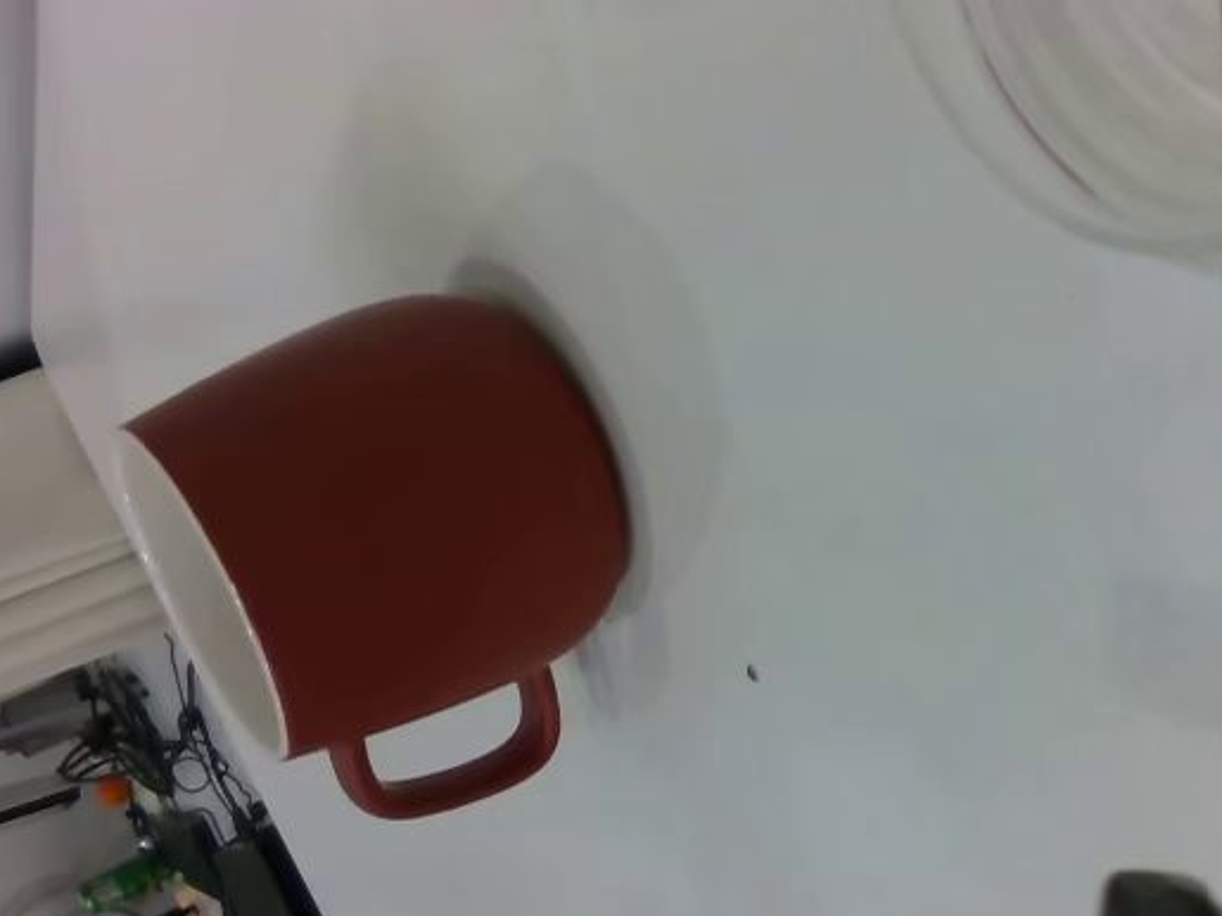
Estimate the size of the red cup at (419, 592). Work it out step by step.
Actual span ≈ 12.6 cm
Edge pixels: (293, 338), (515, 784)
Span in the image = √((515 - 293)² + (784 - 338)²) = 498 px
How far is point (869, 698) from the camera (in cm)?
28.4
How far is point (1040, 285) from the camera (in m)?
0.202
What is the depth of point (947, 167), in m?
0.207
